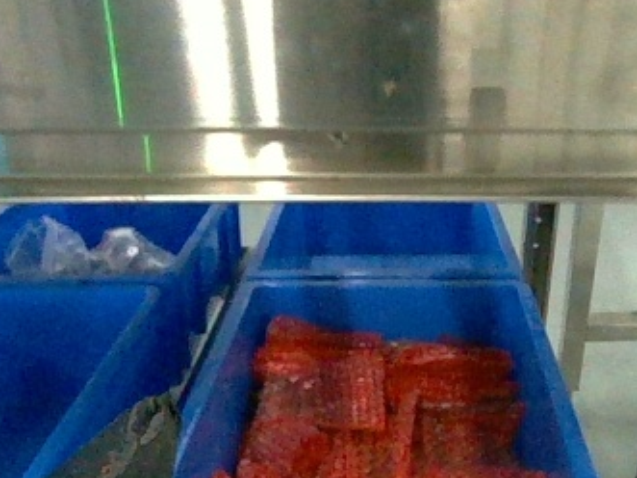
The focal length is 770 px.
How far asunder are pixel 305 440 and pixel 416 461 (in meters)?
0.113

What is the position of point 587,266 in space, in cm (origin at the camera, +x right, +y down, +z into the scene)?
(43.3, 4.5, 120.2)

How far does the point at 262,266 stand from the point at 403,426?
1.031ft

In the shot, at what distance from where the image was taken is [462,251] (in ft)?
4.681

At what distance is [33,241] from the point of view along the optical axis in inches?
49.40

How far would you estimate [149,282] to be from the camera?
0.980m

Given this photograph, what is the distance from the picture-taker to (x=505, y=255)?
998mm

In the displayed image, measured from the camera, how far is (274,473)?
2.358ft

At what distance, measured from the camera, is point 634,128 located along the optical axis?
308 millimetres

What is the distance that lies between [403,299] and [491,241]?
0.207m

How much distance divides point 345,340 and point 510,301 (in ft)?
0.679

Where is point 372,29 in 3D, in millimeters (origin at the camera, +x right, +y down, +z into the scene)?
(21, -81, 303)

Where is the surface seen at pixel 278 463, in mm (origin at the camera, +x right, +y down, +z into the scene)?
(-38, 218, 755)

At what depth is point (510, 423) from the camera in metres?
0.840

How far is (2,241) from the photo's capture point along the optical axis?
124.9 centimetres

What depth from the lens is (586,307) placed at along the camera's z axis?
123.6 cm

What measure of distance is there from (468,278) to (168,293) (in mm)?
376
